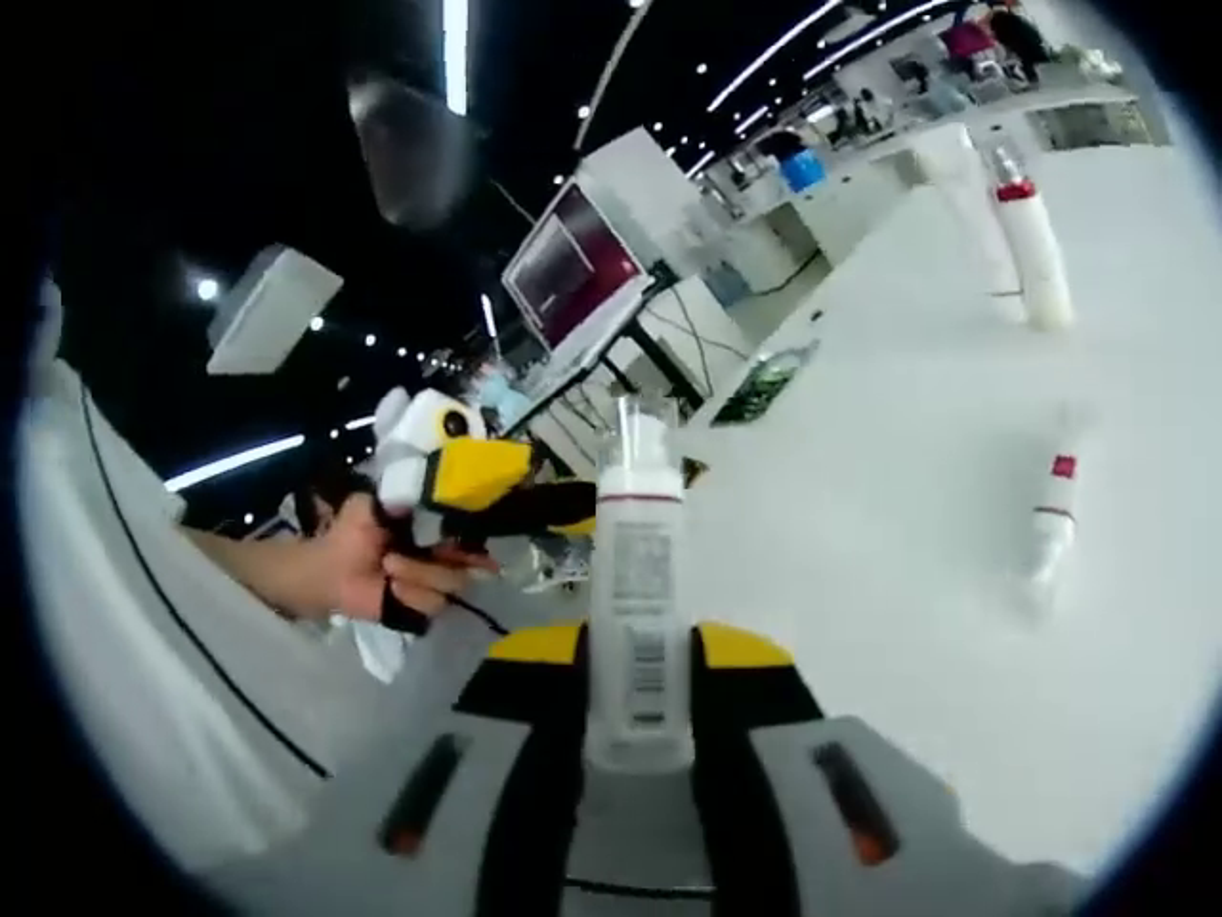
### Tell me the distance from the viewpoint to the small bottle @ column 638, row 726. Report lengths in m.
It's roughly 0.087 meters from the lens.

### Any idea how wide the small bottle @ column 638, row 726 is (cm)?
It measures about 2.2 centimeters.

